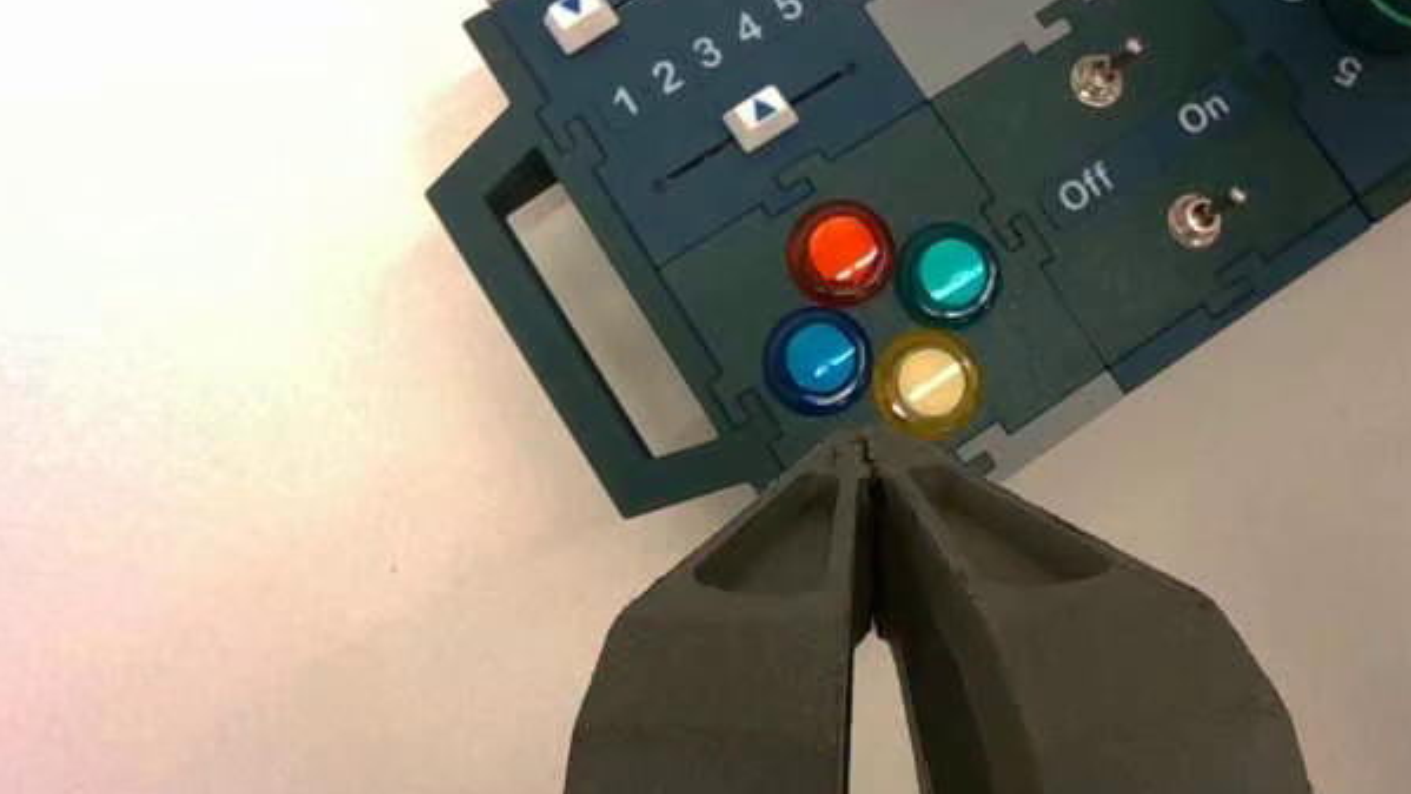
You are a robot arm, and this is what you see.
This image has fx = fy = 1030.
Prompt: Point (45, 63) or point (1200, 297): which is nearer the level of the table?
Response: point (45, 63)

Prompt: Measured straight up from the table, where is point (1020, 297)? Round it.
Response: 3 inches

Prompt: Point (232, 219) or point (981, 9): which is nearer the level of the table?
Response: point (232, 219)

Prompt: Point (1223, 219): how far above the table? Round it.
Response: 3 inches

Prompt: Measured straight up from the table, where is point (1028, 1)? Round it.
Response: 3 inches

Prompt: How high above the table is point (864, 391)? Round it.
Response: 3 inches

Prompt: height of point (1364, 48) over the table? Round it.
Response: 3 inches

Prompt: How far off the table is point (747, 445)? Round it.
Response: 3 inches

